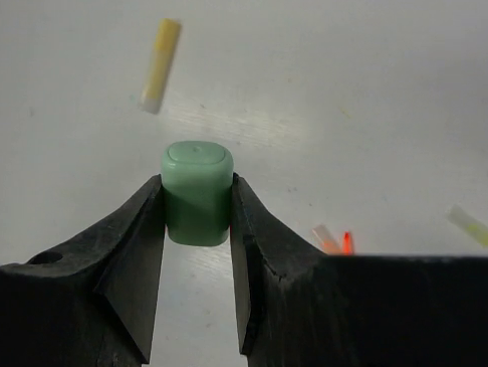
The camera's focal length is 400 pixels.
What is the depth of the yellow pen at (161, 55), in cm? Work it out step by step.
Actual size ~ 11.9 cm
Endpoints: (147, 112), (171, 19)
Size in pixels = sqrt((171 - 147)**2 + (112 - 19)**2) = 96 px
Distance = focal length * actual size / size in pixels = 400 * 11.9 / 96 = 49.6 cm
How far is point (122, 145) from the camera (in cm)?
51.7
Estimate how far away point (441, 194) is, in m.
0.373
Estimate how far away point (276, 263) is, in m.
0.070
